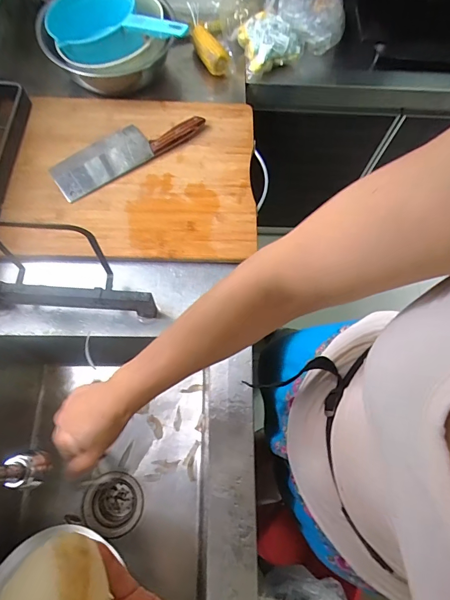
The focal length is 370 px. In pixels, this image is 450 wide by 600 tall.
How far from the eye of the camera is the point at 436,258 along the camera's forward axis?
20.7 cm

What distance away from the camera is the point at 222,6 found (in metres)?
0.826

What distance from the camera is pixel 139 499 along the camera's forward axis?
0.724m

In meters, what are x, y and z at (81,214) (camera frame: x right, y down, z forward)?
(-0.258, -0.154, 0.673)

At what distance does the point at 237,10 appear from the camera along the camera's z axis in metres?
0.817

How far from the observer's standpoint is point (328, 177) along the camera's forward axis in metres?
1.191

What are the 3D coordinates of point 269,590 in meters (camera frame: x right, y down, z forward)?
(0.068, 0.449, 0.578)

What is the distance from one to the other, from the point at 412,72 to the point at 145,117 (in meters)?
0.607

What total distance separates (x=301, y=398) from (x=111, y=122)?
2.126 feet

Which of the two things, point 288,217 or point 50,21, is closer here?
point 50,21

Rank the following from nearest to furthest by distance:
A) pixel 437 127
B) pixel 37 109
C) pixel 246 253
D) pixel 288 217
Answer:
1. pixel 246 253
2. pixel 37 109
3. pixel 437 127
4. pixel 288 217

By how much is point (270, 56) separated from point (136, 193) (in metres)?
0.437

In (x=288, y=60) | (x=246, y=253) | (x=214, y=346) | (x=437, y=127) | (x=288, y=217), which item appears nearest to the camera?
(x=214, y=346)

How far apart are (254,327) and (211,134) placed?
531 millimetres

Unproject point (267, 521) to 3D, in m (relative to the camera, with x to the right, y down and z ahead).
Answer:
(0.142, 0.746, 1.262)

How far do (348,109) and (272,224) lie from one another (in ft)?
1.950

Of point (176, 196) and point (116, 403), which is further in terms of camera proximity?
point (176, 196)

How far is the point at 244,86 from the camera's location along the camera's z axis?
2.779ft

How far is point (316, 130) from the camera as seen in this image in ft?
3.356

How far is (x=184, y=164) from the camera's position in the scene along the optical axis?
28.35 inches

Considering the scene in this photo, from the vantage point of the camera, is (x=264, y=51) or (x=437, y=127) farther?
(x=437, y=127)

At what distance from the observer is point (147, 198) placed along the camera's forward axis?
2.258ft

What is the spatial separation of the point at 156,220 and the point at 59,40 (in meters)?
0.408
